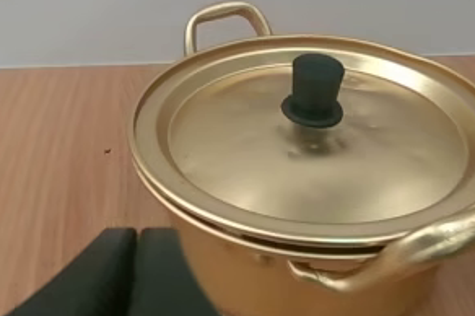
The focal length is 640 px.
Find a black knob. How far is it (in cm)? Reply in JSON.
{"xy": [313, 87], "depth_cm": 27.4}
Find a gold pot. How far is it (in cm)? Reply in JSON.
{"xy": [321, 196], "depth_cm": 24.6}
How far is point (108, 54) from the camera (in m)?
0.502
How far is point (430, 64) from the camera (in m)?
0.333
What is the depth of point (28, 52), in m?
0.497
